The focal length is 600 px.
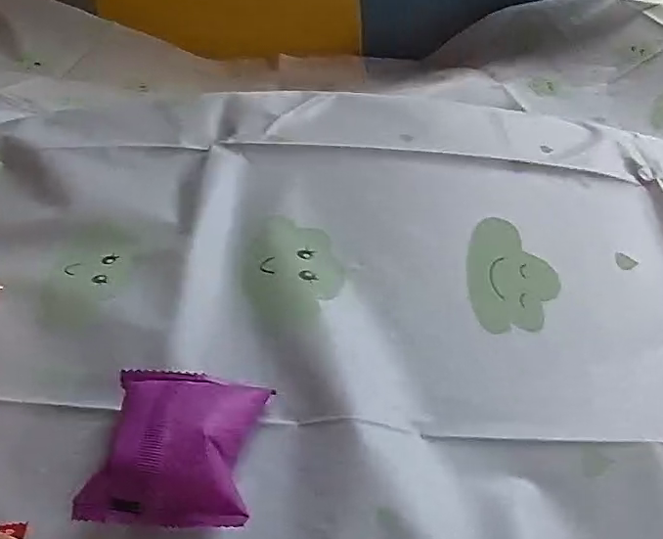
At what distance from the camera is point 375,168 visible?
31.5cm

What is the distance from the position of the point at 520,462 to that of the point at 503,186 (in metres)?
0.16

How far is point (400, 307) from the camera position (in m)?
0.25

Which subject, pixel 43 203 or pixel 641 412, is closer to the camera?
pixel 641 412

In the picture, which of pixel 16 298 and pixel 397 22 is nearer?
pixel 16 298

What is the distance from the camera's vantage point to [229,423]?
185 mm

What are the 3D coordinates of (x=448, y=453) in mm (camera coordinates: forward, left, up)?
(204, -43, -62)

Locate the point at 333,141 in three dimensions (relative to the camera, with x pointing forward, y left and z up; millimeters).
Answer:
(331, -4, 71)

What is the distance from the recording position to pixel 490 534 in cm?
18.2

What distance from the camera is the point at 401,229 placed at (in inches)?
11.17

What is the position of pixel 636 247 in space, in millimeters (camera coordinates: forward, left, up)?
(285, -158, 21)

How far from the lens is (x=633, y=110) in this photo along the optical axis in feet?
1.86

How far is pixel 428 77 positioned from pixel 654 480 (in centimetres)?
61.5

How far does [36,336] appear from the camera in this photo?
23.5 centimetres

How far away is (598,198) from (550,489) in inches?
7.00

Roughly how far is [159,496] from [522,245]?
202 millimetres

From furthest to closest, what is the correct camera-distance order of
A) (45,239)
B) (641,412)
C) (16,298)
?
(45,239) > (16,298) > (641,412)

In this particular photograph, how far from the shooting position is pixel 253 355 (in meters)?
0.23

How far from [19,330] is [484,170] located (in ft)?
0.81

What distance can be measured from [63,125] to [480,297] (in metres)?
0.27

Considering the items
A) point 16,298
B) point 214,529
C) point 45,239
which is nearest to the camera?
point 214,529

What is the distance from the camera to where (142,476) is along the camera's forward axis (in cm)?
16.7
